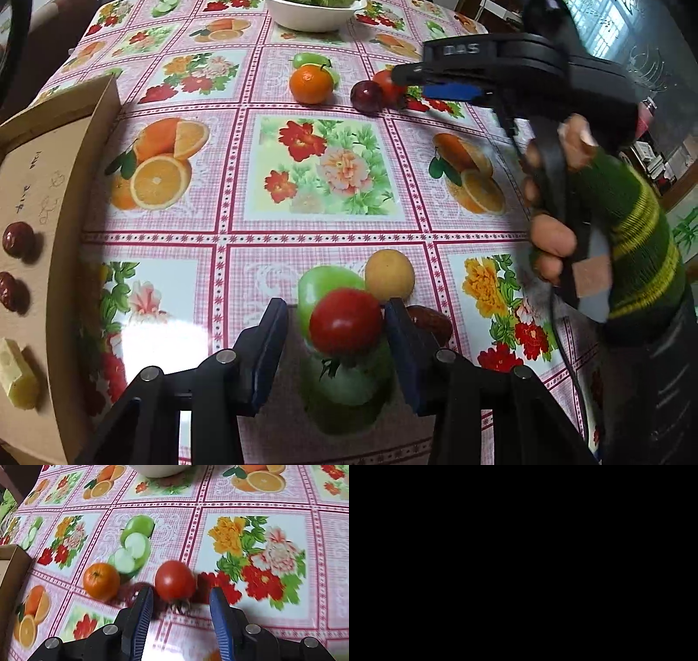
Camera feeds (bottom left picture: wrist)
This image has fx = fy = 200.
How wide is the larger tomato at (175, 579) where the fingers would close on it? In centimetres, please. Use a full sentence.
Answer:
To grasp the larger tomato at (175, 579), the gripper must open about 3.1 cm.
how far away is the orange at (101, 580) from the larger tomato at (175, 579)
In centimetres, please. Use a full sentence.
Answer:
A string stretched from the larger tomato at (175, 579) to the orange at (101, 580) would measure 6.8 cm.
Camera-to-orange at (101, 580) range? In centimetres, please. Use a full sentence.
Answer:
From where the picture was taken, the orange at (101, 580) is about 16.1 cm away.
